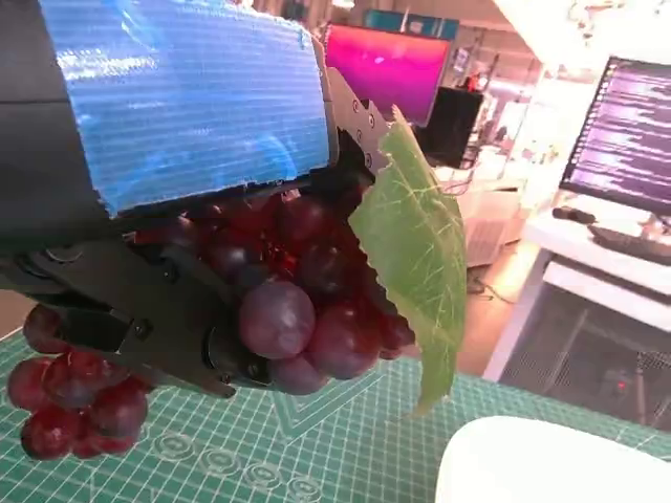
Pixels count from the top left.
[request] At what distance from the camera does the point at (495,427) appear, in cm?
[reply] 26.1 cm
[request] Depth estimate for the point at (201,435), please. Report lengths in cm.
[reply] 26.7 cm
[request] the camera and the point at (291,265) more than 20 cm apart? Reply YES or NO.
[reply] NO
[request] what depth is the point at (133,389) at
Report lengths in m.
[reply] 0.108 m
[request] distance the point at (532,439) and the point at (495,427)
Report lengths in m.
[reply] 0.032 m
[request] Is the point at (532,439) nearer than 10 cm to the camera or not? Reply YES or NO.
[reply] NO
